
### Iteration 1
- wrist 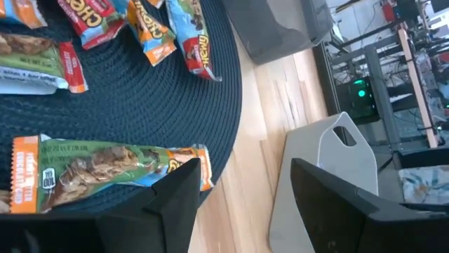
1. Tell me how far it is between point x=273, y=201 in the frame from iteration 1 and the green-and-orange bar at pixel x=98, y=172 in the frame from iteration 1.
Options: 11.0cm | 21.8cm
21.8cm
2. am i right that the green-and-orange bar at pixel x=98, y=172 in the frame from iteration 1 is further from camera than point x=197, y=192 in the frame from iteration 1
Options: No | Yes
Yes

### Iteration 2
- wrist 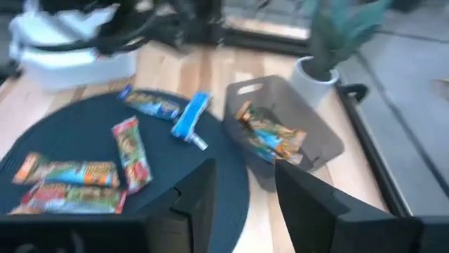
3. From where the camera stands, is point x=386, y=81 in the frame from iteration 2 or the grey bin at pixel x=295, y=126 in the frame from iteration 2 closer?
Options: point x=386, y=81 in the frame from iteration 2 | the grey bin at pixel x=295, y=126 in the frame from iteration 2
the grey bin at pixel x=295, y=126 in the frame from iteration 2
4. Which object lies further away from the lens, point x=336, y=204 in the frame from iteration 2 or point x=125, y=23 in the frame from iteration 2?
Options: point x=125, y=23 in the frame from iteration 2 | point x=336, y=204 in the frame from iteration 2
point x=125, y=23 in the frame from iteration 2
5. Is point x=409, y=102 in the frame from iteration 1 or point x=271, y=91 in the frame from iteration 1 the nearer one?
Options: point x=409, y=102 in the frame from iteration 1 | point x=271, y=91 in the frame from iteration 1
point x=271, y=91 in the frame from iteration 1
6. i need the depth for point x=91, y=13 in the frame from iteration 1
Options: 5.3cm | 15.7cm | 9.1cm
15.7cm
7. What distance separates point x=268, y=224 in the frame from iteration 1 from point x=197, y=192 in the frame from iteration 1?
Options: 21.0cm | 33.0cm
21.0cm
